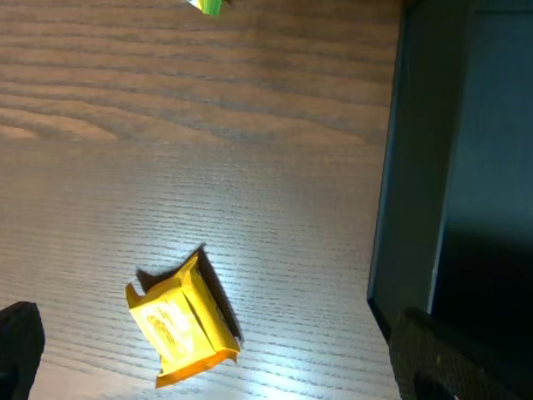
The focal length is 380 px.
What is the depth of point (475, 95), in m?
0.216
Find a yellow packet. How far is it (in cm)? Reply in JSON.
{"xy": [176, 313], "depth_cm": 24.3}
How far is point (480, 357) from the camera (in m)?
0.067
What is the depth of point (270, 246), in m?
0.253
